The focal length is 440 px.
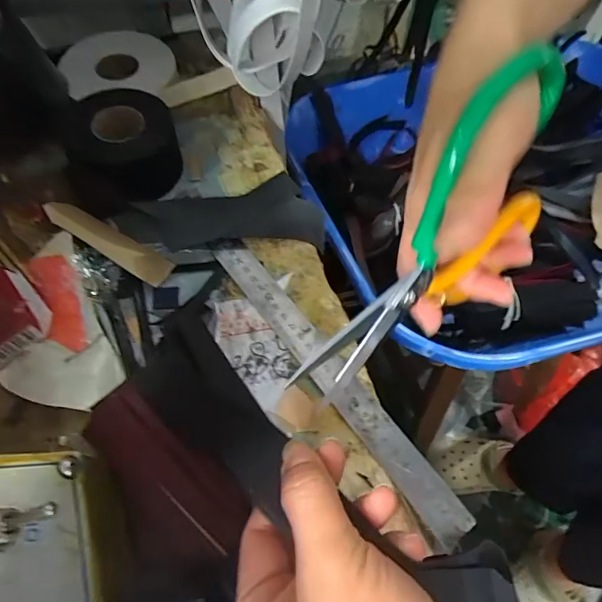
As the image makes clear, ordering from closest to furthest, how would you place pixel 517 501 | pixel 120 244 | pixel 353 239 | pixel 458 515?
pixel 458 515, pixel 120 244, pixel 353 239, pixel 517 501

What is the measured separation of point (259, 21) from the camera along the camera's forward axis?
329 mm

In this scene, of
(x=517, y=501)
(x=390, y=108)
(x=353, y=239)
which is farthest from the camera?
(x=517, y=501)

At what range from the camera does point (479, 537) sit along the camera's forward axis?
0.89 m

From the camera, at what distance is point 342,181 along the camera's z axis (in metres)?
0.63

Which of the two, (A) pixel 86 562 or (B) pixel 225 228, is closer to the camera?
(A) pixel 86 562

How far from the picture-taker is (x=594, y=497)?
2.052ft

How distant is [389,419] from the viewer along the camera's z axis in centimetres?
28.8

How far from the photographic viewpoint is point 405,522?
0.853ft

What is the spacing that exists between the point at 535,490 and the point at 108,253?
0.84m

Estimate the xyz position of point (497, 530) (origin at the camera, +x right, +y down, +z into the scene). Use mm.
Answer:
(406, 473, 901)

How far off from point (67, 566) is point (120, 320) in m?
0.16

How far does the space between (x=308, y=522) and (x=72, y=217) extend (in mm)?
271

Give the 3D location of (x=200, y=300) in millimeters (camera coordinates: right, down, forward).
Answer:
(-75, 0, 323)

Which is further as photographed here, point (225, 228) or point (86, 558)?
point (225, 228)

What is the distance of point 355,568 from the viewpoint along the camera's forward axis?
0.14 meters

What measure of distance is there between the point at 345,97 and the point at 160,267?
1.606 feet

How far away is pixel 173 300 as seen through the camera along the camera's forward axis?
12.65 inches

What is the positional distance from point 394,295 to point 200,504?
0.15 metres

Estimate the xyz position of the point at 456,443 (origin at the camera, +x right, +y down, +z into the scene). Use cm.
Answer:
(32.6, 29.8, 91.6)

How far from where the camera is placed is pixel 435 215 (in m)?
0.19

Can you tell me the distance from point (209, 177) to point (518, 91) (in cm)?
26.1

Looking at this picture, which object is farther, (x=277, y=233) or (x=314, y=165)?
(x=314, y=165)
